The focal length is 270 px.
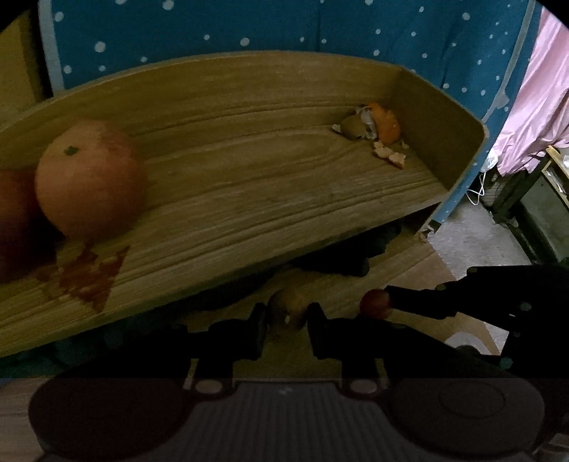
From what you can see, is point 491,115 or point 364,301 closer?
point 364,301

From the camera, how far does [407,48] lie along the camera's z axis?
177 millimetres

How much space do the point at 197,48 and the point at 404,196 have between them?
18.0 centimetres

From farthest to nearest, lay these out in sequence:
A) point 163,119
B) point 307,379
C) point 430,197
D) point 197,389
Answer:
point 430,197
point 307,379
point 163,119
point 197,389

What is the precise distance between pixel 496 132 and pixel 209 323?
0.41m

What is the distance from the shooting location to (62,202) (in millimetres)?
87

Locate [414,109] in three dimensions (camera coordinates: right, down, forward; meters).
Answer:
(0.118, -0.126, 0.199)

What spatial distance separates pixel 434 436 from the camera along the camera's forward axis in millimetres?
37

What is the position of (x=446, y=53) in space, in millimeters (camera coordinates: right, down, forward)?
(158, -191, 172)

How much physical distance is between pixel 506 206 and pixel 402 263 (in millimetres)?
1882

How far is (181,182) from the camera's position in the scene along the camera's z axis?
153mm

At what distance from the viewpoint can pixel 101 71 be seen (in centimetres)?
10.3

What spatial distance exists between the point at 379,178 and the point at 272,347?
147 mm

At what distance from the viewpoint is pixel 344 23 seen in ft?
0.49

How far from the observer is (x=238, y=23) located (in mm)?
122

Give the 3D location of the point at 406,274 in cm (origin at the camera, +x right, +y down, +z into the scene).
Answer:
(11.1, 2.5, 22.6)

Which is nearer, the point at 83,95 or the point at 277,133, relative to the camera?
the point at 83,95

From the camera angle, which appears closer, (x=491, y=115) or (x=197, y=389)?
(x=197, y=389)

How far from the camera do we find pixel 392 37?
0.543 feet

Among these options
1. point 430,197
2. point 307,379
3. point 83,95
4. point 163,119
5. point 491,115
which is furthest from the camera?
point 491,115

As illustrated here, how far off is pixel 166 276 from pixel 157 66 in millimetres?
123

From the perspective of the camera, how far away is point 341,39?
0.16m

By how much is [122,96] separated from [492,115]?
378 millimetres
